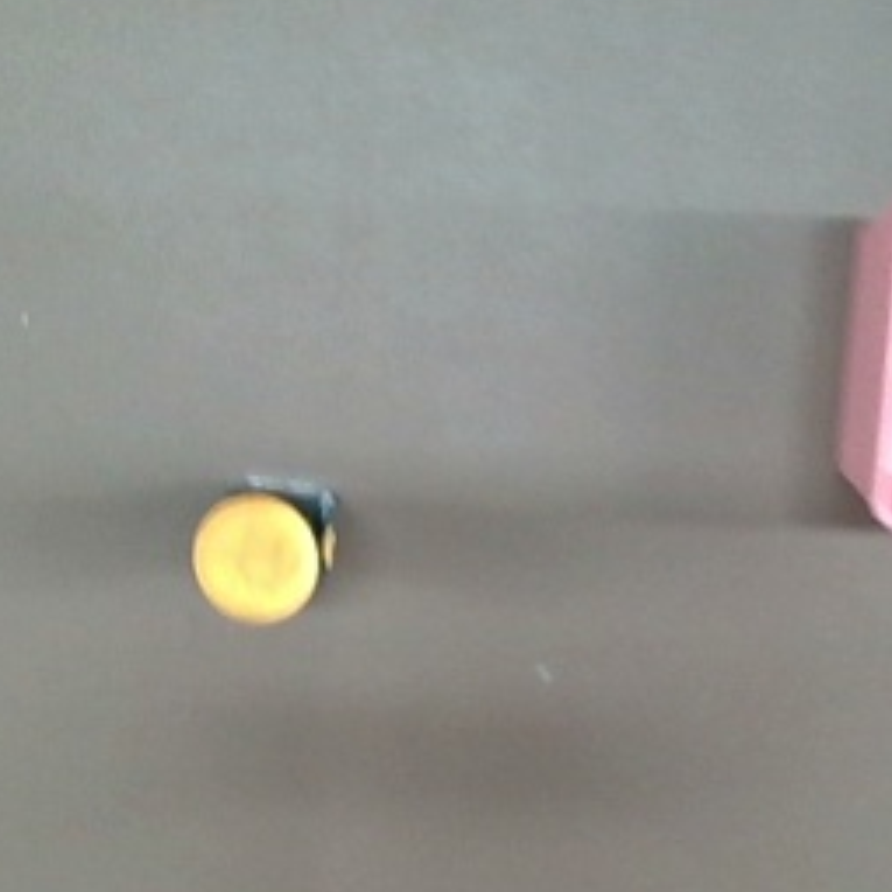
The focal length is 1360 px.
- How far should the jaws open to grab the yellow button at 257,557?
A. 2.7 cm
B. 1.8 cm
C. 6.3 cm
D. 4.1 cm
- D
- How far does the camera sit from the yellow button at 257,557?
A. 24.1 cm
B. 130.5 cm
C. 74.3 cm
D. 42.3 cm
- D
